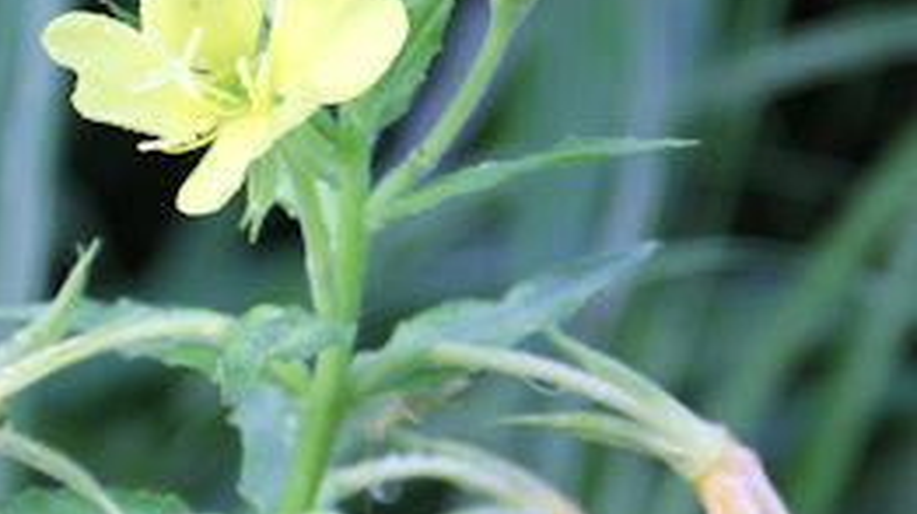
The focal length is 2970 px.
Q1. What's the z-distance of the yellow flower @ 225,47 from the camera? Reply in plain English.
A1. Maybe 340 mm.

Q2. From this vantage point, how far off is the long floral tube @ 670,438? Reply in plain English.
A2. Maybe 347 mm.

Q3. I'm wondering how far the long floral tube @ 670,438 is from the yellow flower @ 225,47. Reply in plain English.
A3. I get 69 mm.

